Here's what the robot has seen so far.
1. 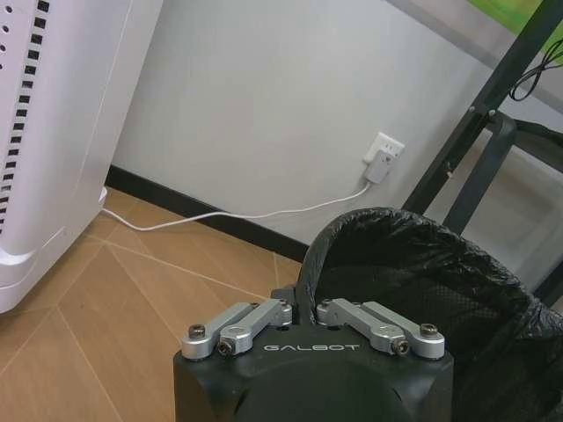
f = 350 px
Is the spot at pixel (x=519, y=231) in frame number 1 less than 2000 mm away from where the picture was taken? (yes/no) yes
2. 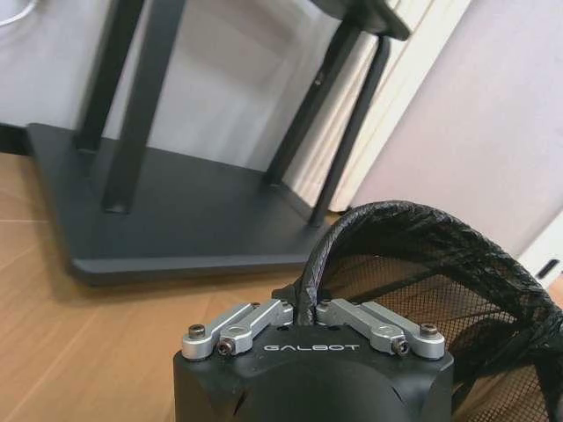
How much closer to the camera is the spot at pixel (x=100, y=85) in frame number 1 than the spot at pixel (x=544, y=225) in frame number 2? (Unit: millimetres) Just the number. 584
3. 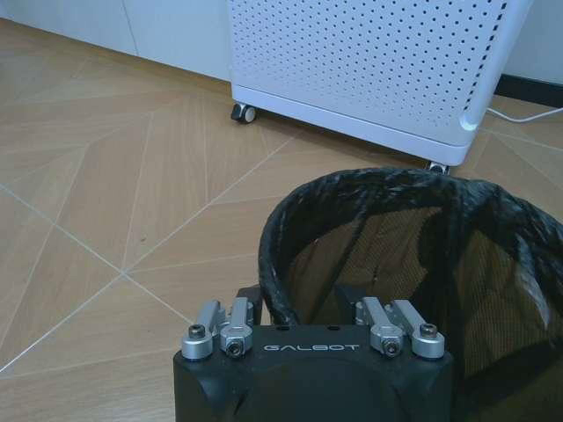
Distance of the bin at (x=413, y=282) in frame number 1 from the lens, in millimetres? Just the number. 289
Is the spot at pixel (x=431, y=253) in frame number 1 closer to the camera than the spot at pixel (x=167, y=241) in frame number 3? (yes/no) yes
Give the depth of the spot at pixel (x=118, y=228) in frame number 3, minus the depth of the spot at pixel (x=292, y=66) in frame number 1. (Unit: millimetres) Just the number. -193
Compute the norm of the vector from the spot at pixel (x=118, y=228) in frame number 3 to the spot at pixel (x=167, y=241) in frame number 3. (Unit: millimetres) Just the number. 101
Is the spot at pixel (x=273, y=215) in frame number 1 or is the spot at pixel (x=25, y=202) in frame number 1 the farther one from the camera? spot at pixel (x=273, y=215) in frame number 1
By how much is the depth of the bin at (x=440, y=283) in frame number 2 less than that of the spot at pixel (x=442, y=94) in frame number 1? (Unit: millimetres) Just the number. 589
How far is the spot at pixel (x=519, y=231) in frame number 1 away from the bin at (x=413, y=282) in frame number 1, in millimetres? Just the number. 1000
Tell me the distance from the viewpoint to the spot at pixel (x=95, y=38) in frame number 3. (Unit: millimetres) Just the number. 1149
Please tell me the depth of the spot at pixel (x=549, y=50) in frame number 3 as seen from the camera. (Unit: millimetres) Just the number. 899
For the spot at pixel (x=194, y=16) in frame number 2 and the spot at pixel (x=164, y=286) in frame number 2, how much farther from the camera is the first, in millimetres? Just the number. 171
